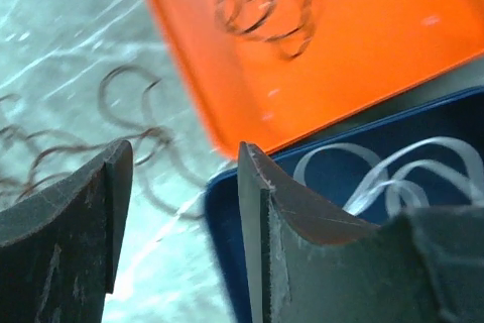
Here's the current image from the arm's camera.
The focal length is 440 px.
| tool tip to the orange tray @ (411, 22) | 0.213 meters |
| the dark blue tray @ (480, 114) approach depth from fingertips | 0.073 meters |
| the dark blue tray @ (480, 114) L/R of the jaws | Right |
